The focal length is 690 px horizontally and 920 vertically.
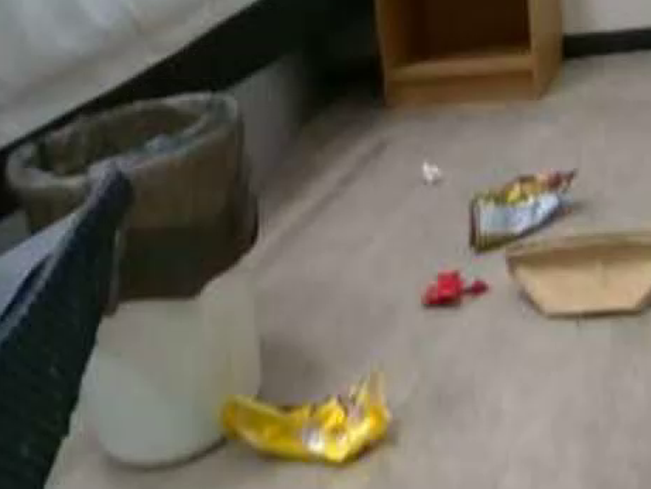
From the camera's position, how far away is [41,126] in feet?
3.096

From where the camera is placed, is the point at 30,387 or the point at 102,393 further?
the point at 102,393

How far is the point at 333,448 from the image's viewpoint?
27.49 inches

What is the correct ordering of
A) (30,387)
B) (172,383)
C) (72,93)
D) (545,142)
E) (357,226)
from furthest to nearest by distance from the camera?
(545,142), (357,226), (72,93), (172,383), (30,387)

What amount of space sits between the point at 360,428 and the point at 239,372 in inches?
5.94

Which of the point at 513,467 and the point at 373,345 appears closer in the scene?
the point at 513,467

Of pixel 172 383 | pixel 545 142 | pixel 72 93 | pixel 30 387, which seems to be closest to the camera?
pixel 30 387

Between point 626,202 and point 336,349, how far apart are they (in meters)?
0.499

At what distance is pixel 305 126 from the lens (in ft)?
5.683

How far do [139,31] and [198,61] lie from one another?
0.176 metres

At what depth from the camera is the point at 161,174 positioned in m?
0.652

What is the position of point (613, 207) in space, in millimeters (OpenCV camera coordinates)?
(445, -43, 1032)

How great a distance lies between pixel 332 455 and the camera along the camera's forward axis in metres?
0.695

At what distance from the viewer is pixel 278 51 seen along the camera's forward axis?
1444 mm

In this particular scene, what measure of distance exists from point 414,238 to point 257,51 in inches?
18.92

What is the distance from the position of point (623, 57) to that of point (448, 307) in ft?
3.533

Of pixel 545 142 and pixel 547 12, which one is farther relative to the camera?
pixel 547 12

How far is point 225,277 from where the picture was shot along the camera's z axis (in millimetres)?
729

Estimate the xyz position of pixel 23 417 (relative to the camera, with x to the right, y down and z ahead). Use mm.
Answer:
(-37, 16, 88)

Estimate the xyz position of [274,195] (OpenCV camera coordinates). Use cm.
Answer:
(-9.8, -7.3, 137.4)

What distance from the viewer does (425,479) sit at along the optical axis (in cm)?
65.5

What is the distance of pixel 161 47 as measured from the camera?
3.612ft

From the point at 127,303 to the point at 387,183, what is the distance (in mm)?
713
